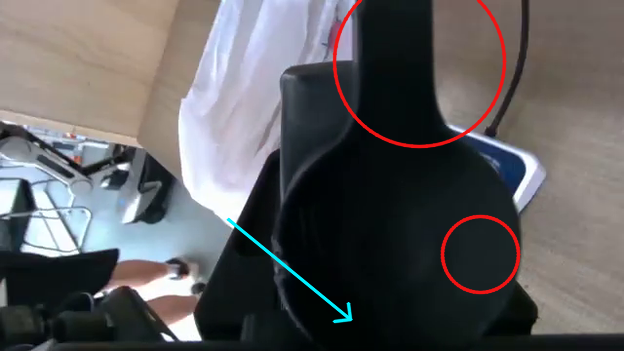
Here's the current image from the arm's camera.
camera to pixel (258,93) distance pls about 16.2 inches
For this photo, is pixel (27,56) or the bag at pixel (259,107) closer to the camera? the bag at pixel (259,107)
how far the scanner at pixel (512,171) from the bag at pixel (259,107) about 11.8 inches
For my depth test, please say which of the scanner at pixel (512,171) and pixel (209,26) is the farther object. pixel (209,26)
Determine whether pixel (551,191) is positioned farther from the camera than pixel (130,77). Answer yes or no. no
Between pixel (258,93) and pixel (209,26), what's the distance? about 9.5 inches
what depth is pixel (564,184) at about 9.3 inches
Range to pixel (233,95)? about 16.1 inches
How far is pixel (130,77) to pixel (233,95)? about 13.9 inches
